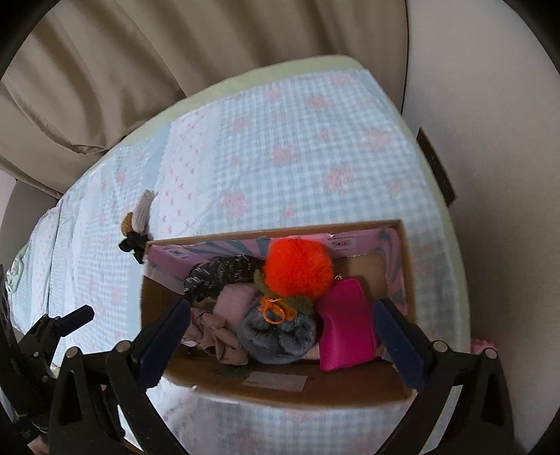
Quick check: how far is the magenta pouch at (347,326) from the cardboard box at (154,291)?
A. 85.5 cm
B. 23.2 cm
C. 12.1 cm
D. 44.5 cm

B

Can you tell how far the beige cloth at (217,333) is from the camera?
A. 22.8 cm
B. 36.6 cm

A

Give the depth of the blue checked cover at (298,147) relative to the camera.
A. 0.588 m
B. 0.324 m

B

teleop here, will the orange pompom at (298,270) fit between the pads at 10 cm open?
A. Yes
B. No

A

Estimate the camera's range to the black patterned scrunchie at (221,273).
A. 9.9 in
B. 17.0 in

A

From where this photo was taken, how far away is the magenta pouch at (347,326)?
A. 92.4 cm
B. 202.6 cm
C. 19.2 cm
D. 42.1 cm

C

